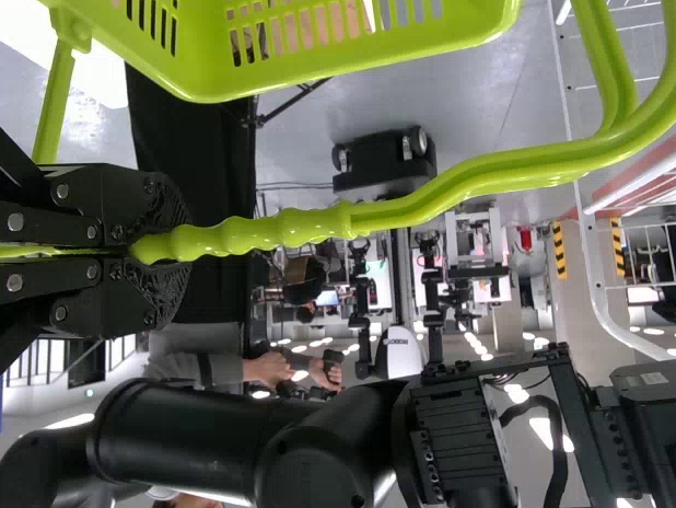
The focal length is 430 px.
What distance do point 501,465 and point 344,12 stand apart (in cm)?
33.8

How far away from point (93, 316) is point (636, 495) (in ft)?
0.875

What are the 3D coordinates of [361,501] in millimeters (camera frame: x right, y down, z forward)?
(13, 136, 235)

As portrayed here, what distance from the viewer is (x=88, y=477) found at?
0.342 m

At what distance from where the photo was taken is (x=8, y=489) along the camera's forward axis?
1.089 feet

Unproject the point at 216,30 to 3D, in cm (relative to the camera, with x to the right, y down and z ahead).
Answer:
(-10.4, -19.2, 36.3)

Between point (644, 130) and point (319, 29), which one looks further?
point (319, 29)

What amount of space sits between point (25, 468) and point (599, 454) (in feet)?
1.324

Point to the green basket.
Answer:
(358, 65)

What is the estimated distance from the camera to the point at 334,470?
0.783ft

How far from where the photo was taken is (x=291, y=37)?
0.353 meters

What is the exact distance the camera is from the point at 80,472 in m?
0.340

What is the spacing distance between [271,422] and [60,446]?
0.612 ft

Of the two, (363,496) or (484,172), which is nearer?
(484,172)

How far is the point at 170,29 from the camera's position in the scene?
12.65 inches

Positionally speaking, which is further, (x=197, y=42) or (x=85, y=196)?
(x=197, y=42)

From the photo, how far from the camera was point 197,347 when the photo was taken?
4.458 ft

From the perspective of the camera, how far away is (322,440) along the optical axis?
24.7cm
